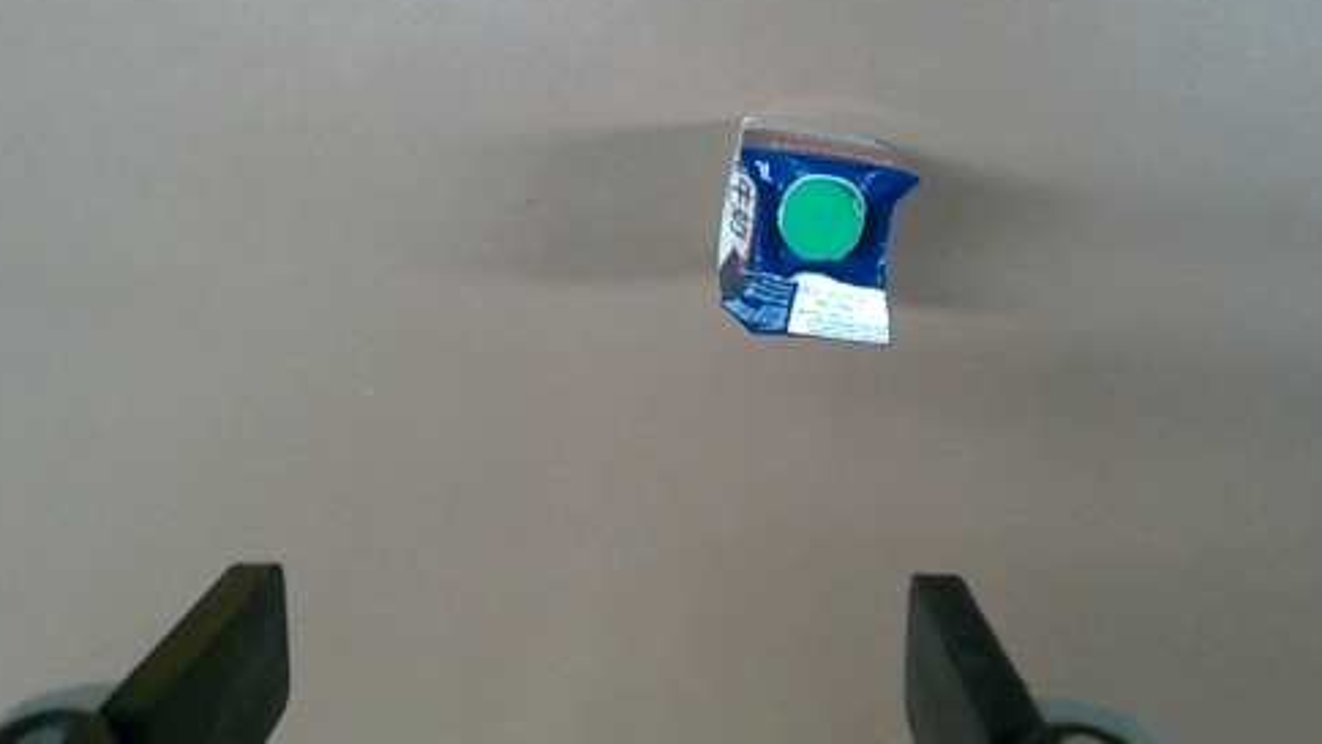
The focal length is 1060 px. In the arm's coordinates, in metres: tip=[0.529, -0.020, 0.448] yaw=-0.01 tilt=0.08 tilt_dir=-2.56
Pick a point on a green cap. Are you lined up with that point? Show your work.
Green cap: pixel (824, 208)
Spot straight below the gripper: (701, 234)
Gap right in the picture ≈ 0.055 m
Gap up in the picture ≈ 0.038 m
Picture right, in the arm's axes = (cos(yaw), sin(yaw)) = (cos(-0.01), sin(-0.01)) = (1.000, -0.010)
Picture up, in the arm's axes = (-sin(yaw), cos(yaw)) = (0.010, 1.000)
Move = gap right × picture right + gap up × picture up = 0.055 × (1.000, -0.010) + 0.038 × (0.010, 1.000) = (0.055, 0.037) m
New position = tip + move = (0.529, -0.020) + (0.055, 0.037) = (0.584, 0.017) m
Distance to move = √(0.055² + 0.037²) = 0.066 m
Lined up (within 0.02 m)? 0.066 ≥ 0.02, so no
